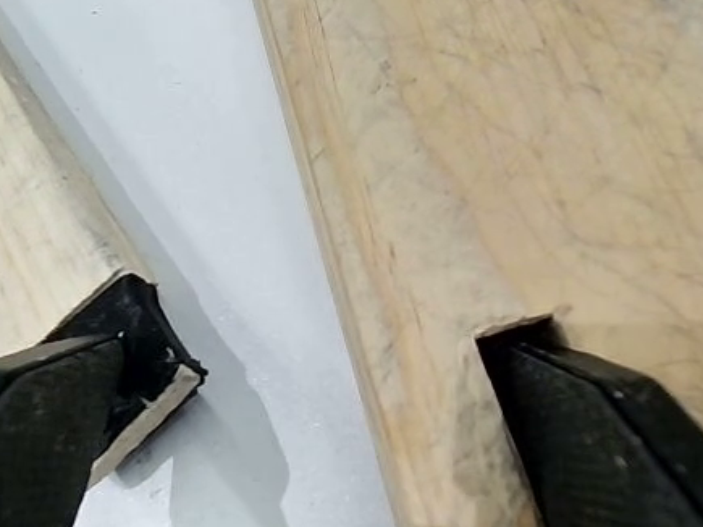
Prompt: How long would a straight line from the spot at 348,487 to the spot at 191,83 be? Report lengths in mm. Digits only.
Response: 115

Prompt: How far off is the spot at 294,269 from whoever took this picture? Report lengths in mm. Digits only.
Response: 120

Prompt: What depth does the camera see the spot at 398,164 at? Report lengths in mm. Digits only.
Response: 104

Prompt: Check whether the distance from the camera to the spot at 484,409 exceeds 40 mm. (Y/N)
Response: Y.

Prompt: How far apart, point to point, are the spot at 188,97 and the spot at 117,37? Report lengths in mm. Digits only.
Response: 32

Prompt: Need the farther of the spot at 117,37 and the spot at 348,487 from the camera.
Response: spot at 117,37

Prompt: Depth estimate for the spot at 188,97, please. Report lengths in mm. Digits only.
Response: 140

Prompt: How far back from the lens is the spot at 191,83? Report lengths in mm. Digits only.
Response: 142

